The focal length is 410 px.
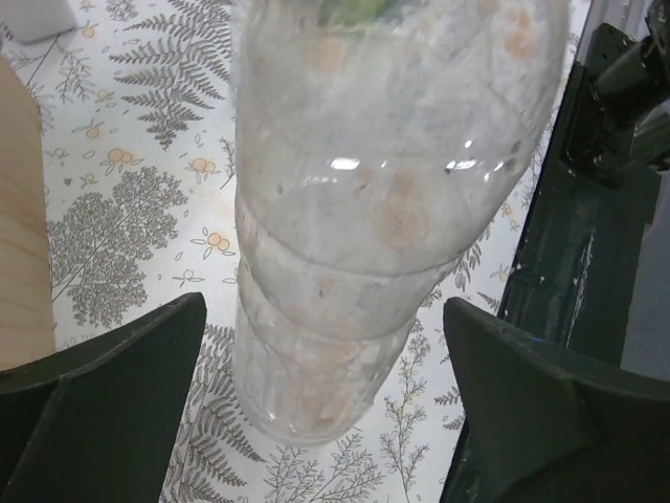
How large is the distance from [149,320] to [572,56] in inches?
20.15

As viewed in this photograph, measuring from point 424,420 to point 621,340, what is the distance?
206 millimetres

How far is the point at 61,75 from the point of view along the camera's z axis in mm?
307

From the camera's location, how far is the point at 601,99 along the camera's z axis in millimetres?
419

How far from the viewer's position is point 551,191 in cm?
39.2

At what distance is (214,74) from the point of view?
33.7cm

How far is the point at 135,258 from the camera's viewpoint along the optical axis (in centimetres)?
28.7

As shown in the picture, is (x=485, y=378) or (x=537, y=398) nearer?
(x=537, y=398)

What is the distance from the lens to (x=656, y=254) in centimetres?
40.1

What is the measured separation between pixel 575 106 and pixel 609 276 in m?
0.179

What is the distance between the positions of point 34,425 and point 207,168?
0.888 feet

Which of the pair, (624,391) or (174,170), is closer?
(624,391)

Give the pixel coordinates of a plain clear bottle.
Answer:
(366, 210)

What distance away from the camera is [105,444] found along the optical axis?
86 millimetres

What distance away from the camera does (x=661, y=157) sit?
419mm

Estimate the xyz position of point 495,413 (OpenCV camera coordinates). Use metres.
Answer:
(0.043, 0.040, 0.104)

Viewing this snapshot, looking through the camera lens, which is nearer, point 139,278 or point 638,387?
point 638,387

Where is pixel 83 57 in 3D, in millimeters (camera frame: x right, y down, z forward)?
(-189, -154, 315)
